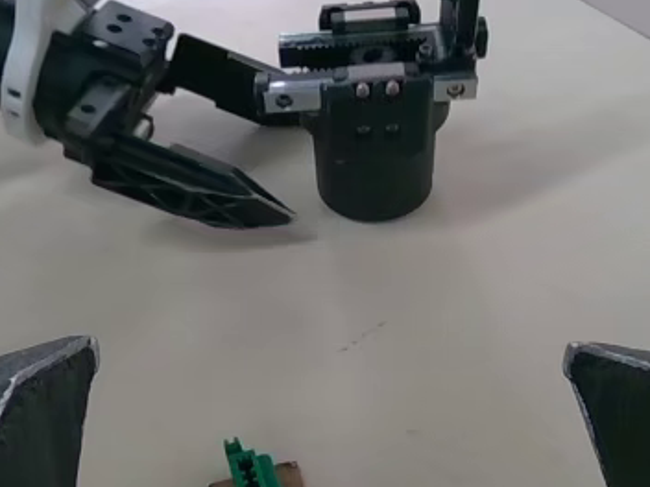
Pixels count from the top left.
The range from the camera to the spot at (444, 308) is 0.246 m.
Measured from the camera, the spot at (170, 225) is 0.284 m away.
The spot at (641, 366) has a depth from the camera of 0.087 m.
